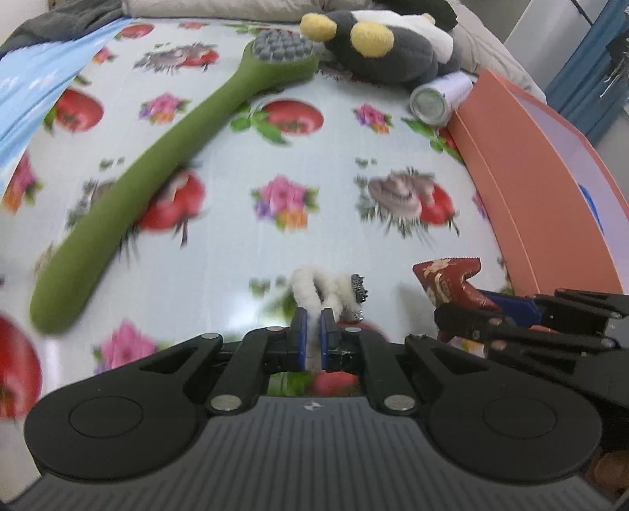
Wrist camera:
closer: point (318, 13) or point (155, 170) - point (155, 170)
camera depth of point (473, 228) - 29 centimeters
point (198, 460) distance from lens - 4 centimeters
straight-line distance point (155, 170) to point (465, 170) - 36 centimeters
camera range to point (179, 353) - 8 centimeters
